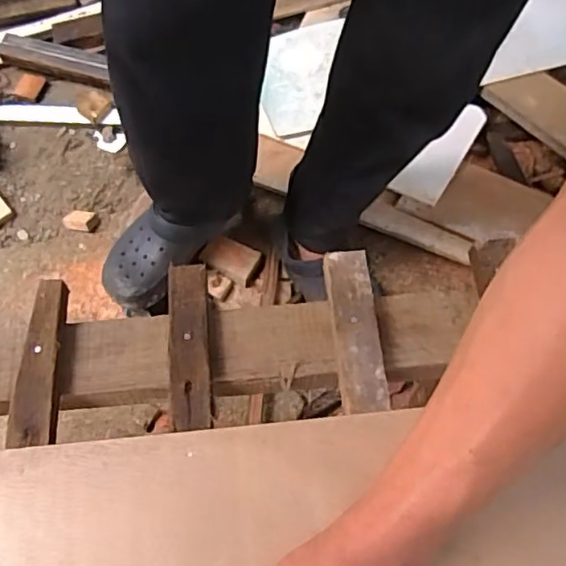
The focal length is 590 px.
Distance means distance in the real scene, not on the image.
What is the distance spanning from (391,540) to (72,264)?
3.036 feet

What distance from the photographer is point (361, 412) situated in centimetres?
42.4

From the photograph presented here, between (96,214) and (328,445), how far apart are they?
867mm

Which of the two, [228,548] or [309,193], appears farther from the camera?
[309,193]

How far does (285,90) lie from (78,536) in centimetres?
98.9

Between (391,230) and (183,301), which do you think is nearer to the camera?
(183,301)

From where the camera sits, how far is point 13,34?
1305mm

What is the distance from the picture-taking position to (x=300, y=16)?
1.369m

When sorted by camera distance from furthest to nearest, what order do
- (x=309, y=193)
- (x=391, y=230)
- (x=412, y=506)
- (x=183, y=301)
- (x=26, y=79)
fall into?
(x=26, y=79) > (x=391, y=230) > (x=309, y=193) > (x=183, y=301) > (x=412, y=506)

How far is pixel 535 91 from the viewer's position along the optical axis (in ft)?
3.895

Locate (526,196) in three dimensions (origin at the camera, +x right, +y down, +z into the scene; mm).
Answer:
(425, -152, 1092)

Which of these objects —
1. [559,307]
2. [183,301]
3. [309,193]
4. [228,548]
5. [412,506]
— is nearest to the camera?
[559,307]

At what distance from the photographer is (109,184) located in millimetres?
1198

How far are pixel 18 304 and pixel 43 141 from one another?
39.4 centimetres

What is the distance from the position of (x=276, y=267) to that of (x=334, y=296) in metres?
0.610

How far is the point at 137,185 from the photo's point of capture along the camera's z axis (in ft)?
3.913

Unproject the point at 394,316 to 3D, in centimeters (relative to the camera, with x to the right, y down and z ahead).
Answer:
(8.7, 2.6, 48.1)

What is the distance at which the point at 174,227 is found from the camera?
3.171ft

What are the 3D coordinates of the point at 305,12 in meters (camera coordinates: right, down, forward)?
(0.050, -0.617, 1.371)

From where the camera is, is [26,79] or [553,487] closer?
[553,487]

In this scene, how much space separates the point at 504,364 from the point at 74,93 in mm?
1252

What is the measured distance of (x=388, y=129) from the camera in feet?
2.386

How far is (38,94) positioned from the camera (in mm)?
1282
